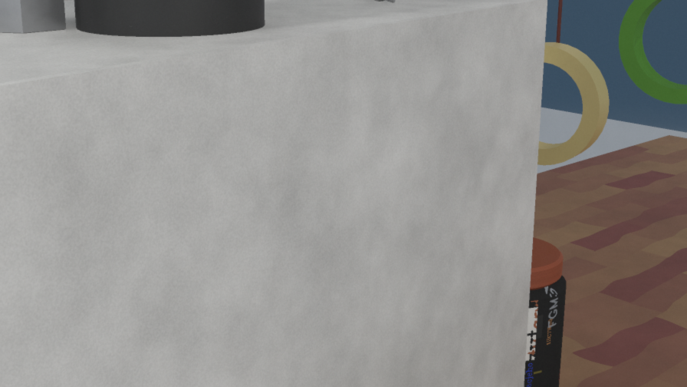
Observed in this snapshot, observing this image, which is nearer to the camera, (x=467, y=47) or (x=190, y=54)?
(x=190, y=54)

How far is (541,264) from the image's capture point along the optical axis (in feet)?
2.040

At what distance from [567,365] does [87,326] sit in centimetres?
56.7

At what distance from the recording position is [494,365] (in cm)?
55.5

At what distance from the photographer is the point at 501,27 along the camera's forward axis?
1.612 feet

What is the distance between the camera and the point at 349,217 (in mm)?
409

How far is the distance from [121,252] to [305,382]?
0.410 feet

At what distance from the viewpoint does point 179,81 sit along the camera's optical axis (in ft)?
1.036

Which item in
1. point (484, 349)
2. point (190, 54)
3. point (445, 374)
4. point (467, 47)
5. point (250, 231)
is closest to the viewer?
point (190, 54)

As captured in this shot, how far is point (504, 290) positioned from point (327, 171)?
0.196 m

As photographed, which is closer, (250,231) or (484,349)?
(250,231)

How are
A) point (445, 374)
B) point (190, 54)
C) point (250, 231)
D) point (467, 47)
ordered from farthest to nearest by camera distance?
point (445, 374) → point (467, 47) → point (250, 231) → point (190, 54)

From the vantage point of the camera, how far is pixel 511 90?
0.513 meters

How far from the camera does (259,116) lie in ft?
1.151

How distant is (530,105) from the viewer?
0.536 meters

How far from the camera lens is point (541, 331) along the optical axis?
0.625 meters

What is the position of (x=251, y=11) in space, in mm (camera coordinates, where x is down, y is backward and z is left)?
(-71, -382, 36)

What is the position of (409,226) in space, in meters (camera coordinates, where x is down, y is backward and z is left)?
(0.015, -0.450, -0.030)

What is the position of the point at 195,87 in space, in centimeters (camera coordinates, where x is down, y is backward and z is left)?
(-3.5, -32.2, 4.9)

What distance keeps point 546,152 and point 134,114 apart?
23.68 inches

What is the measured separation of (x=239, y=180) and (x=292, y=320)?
2.78 inches

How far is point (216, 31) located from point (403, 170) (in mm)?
114
